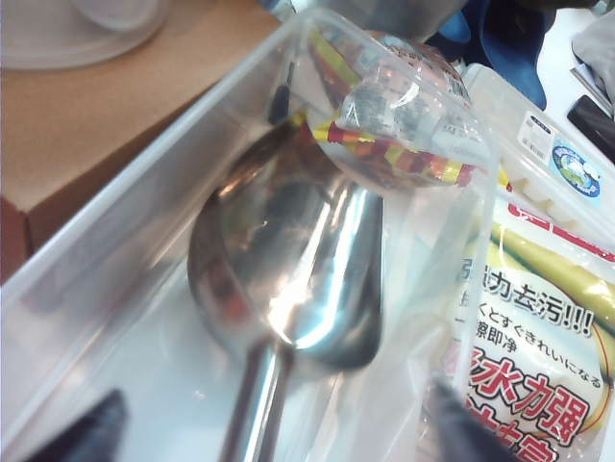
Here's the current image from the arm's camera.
How far would my fingertips travel in a straight line to get to the metal ice scoop near (289,270)?
[A] 17.0 centimetres
[B] 8.8 centimetres
[B] 8.8 centimetres
